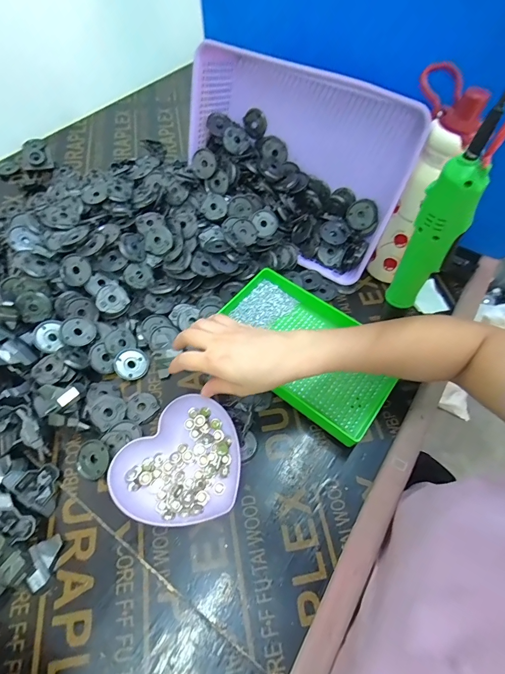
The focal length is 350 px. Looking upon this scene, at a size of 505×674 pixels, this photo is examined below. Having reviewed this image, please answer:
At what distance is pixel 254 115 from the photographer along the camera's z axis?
55.2 cm

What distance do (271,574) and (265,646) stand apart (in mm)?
57

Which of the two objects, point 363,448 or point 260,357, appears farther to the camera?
point 363,448

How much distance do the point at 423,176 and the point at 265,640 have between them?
20.80 inches

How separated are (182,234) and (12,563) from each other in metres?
0.43

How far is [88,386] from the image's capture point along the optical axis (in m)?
0.44

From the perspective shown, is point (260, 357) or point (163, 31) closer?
point (260, 357)

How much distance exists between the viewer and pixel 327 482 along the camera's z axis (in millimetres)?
406

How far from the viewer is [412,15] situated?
0.28 m

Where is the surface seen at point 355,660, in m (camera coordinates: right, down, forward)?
(0.084, 0.263, 0.283)

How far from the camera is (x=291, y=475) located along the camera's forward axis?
41.0 cm

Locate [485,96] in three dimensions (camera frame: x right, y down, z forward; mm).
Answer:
(240, -249, 359)

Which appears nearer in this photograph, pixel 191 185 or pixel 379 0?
pixel 379 0

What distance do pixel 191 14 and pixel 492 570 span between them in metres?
1.02

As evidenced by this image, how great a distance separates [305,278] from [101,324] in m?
0.31

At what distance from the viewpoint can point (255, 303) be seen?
51.7cm

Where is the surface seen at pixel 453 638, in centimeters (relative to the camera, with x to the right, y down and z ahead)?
(12.7, 19.1, 22.1)

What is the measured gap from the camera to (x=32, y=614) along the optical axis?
0.33 meters

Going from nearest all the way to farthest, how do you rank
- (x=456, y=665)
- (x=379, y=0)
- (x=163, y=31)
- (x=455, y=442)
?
(x=456, y=665) < (x=379, y=0) < (x=163, y=31) < (x=455, y=442)

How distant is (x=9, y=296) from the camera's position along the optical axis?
0.45 m

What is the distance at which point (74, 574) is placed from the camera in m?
0.35

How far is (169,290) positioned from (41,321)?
17.3 centimetres

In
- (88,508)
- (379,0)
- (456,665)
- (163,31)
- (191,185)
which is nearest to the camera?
(456,665)
